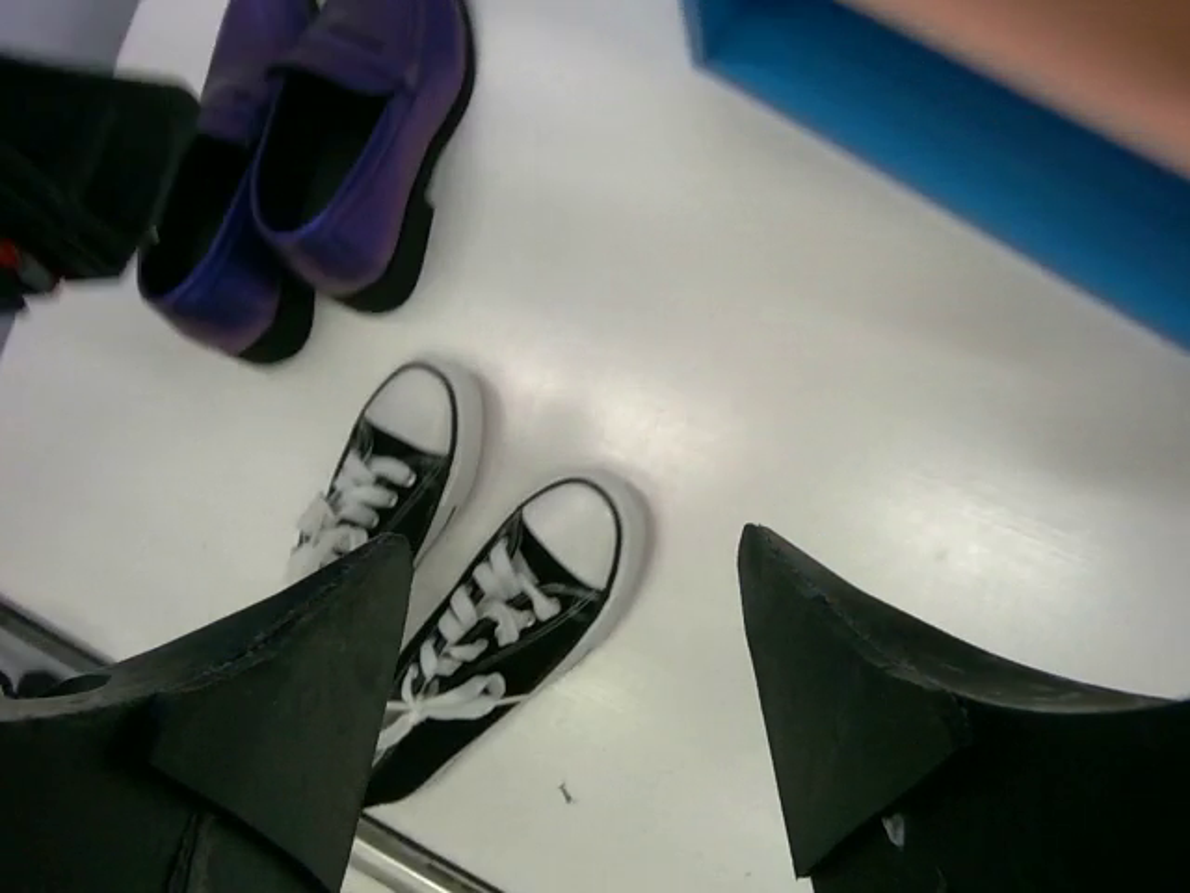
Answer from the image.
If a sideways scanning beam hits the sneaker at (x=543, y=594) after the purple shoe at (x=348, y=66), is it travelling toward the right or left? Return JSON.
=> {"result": "right"}
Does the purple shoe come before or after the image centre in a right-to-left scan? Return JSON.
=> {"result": "after"}
